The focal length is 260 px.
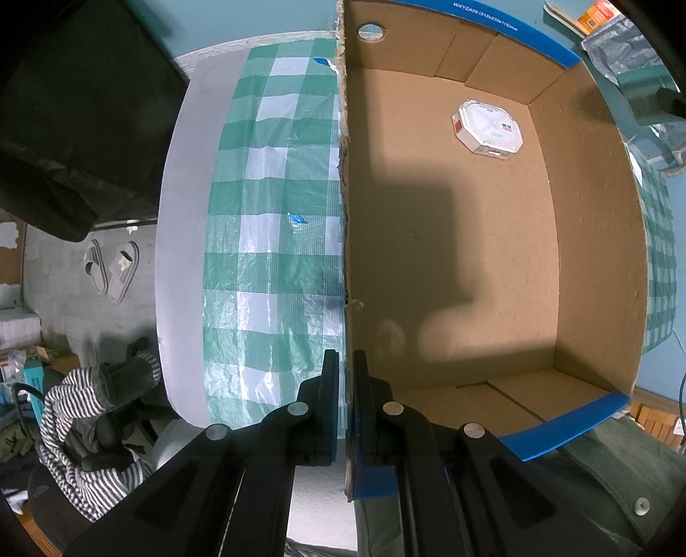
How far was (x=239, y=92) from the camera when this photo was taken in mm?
187

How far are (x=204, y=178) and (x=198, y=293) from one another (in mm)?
98

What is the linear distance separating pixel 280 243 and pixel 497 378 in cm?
22.0

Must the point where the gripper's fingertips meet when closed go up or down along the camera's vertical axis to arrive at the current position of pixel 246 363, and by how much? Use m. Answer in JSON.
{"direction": "down", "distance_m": 0.025}

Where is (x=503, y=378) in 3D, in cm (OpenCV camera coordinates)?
(14.7, 8.2, 19.5)

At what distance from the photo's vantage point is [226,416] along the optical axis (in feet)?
0.63

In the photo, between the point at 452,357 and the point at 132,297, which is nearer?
the point at 452,357

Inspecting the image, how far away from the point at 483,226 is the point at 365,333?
13.4cm

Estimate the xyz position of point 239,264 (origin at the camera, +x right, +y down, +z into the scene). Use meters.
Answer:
(-0.078, -0.018, 0.191)

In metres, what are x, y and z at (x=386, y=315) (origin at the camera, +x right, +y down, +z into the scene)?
(0.034, 0.020, 0.195)

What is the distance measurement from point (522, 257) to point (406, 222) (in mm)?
118

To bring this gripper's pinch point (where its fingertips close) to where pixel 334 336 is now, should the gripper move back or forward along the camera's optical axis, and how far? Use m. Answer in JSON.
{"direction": "forward", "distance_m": 0.064}

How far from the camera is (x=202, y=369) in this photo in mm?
192

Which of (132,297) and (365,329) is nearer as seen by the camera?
(365,329)

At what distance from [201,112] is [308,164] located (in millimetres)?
131

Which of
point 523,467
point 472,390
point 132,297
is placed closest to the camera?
point 523,467

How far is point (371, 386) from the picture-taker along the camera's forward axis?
0.10 meters

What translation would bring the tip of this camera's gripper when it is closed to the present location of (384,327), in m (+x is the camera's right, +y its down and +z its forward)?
(0.033, -0.006, 0.064)

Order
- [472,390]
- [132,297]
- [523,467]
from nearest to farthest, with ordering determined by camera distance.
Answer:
[523,467]
[472,390]
[132,297]

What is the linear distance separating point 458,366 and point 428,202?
0.448 ft

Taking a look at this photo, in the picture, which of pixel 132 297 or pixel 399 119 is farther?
pixel 132 297

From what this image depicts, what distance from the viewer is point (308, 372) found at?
0.19 m

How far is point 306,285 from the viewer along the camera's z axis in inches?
7.60

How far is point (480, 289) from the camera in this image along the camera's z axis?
197 mm

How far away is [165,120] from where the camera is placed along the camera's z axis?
53.1cm

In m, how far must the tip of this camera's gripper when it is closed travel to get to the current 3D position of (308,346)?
0.07

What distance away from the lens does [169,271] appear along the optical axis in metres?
0.19
